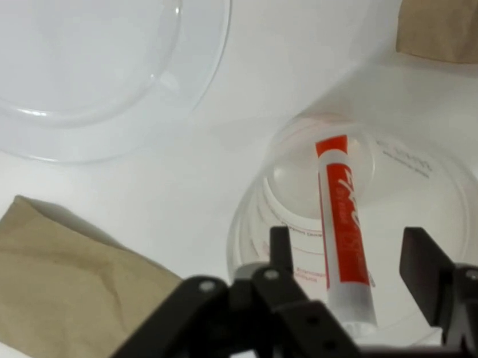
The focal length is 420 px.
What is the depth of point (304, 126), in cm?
23.6
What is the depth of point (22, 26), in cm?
21.3
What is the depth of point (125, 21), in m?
0.213
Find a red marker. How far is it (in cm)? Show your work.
Pixel: (341, 217)
Endpoints: (322, 236), (360, 230)
Size in pixels = sqrt((360 - 322)^2 + (236 - 230)^2) = 38 px
Actual size ≈ 1.7 cm
Depth = focal length * actual size / size in pixels = 420 * 1.7 / 38 = 18.8 cm
